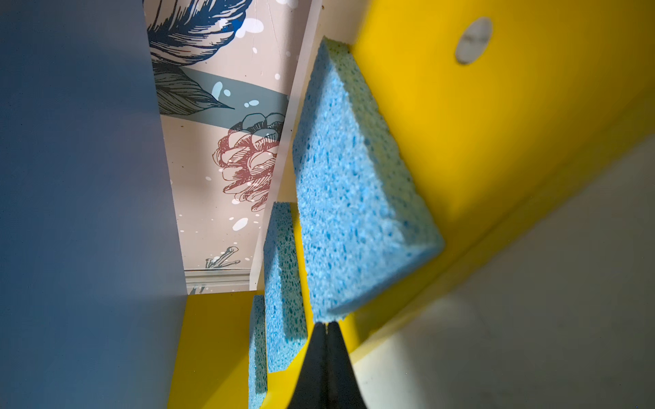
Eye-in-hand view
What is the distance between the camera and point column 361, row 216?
7.5 cm
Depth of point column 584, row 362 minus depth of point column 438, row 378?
-3.0 cm
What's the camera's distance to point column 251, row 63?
33.5 cm
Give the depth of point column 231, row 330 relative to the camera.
39.5 cm
